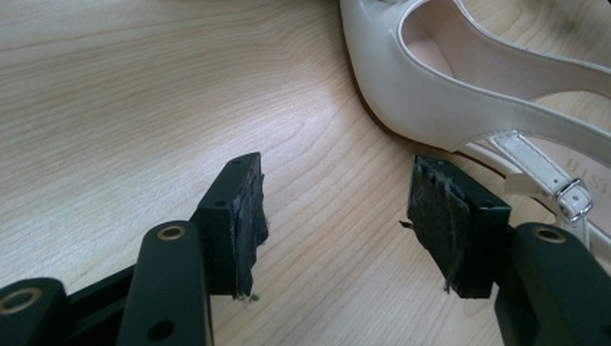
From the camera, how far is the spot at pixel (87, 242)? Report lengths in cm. Somewhere near 11 cm.
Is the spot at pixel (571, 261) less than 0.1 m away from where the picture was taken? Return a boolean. true
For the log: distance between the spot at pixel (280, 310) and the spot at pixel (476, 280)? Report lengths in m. Around 0.08 m.
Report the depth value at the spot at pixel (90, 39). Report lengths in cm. It's 14 cm away.
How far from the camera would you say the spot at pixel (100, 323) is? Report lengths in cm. It's about 6 cm away.
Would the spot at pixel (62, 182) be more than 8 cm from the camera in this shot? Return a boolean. true
